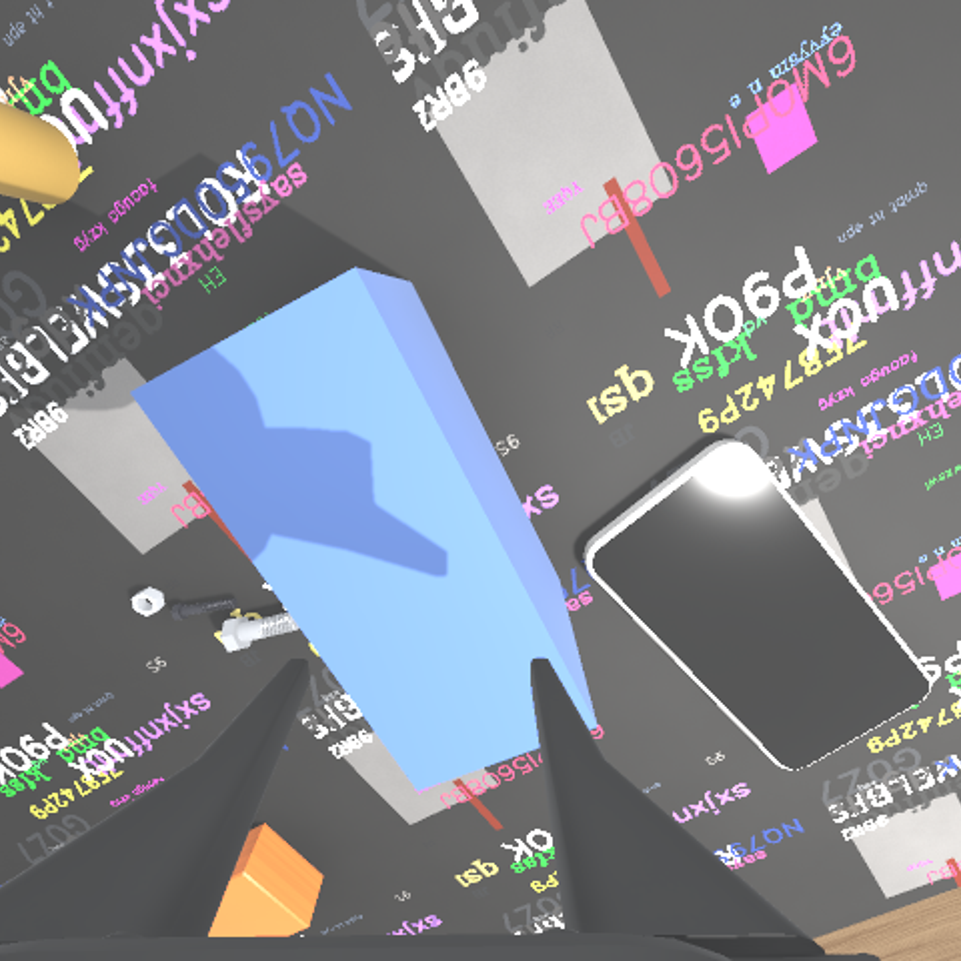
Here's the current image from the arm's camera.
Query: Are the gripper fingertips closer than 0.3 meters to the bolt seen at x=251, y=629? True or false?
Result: true
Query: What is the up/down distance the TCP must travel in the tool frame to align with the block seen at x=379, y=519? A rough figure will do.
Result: 0.02 meters up
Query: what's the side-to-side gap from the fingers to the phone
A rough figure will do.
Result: 0.12 meters right
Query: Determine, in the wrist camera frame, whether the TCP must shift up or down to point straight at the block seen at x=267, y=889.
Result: down
